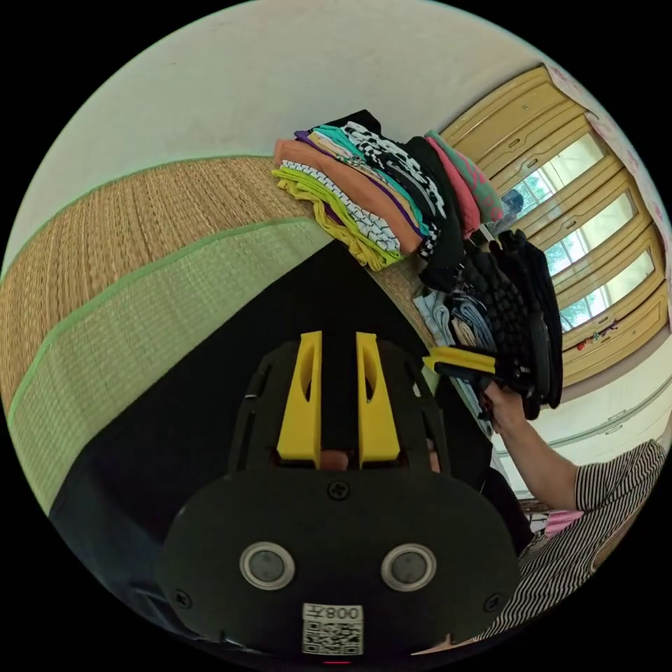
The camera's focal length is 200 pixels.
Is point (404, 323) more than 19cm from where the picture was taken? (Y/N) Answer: Y
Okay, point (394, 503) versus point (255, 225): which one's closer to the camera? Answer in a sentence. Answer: In the depth comparison of point (394, 503) and point (255, 225), the closer one is point (394, 503).
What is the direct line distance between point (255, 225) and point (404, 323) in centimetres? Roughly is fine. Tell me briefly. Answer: Going straight from point (255, 225) to point (404, 323) covers 37cm.
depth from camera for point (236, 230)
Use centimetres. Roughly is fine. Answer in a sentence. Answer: From the look of it, point (236, 230) is 28cm from the camera.
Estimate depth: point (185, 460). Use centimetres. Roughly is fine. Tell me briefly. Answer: Point (185, 460) sits 15cm from the camera.
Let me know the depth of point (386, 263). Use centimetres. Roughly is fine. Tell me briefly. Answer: Measured from the camera, point (386, 263) is 39cm away.
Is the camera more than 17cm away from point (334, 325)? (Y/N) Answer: Y
